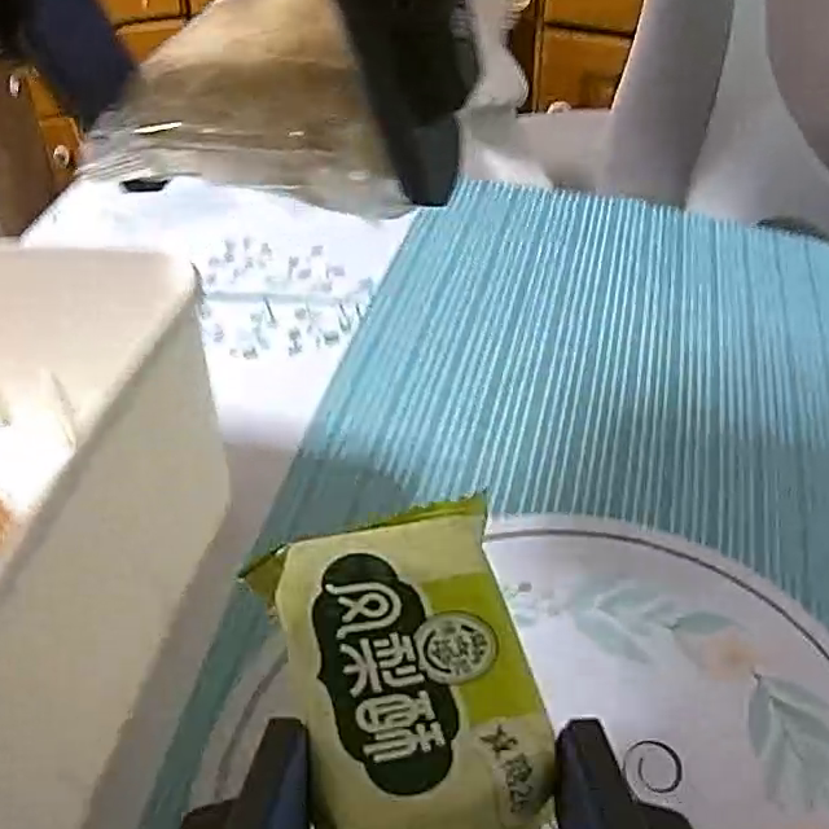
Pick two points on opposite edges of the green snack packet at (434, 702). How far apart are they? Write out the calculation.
True span ≈ 3.8 cm
Opposite edges: (303, 724), (537, 686)
Span in the image = sqrt((537 - 303)^2 + (724 - 686)^2) = 237 px
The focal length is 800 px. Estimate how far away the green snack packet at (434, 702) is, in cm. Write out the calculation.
Depth = focal length * true span / span in the image = 800 * 3.8 / 237 = 12.8 cm
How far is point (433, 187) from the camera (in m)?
0.130
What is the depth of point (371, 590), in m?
0.136
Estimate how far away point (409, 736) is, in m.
0.120
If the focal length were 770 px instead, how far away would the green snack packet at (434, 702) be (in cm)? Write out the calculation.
Depth = focal length * true span / span in the image = 770 * 3.8 / 237 = 12.3 cm
